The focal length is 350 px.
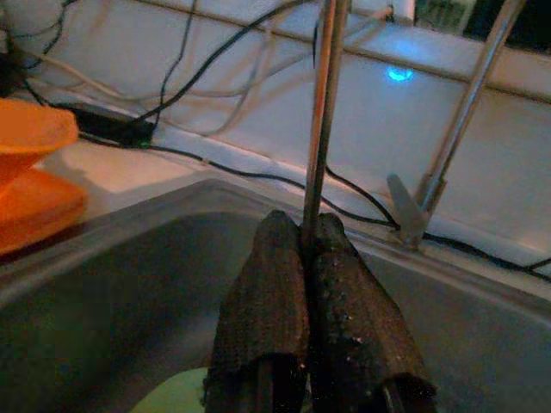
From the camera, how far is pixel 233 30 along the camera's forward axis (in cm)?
45.3

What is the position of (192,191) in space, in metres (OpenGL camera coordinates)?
(-0.102, 0.014, -0.418)

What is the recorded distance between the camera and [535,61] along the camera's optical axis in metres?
0.356

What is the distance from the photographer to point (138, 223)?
1.036ft

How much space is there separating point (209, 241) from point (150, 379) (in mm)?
150

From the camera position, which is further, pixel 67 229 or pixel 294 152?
pixel 294 152

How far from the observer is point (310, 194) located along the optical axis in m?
0.079

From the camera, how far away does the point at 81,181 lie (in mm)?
365

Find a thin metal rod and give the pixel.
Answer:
[323,111]

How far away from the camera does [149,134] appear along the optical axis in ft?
1.740

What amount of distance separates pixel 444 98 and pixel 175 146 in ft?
1.257

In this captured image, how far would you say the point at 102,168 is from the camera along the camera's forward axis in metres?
0.415

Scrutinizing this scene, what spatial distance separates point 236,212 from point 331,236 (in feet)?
1.088

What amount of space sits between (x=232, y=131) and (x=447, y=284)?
35.1cm

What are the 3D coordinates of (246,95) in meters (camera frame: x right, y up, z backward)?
(-0.042, 0.153, -0.485)

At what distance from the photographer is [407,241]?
1.354 ft

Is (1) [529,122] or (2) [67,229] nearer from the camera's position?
(2) [67,229]

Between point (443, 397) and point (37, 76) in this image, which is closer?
point (443, 397)
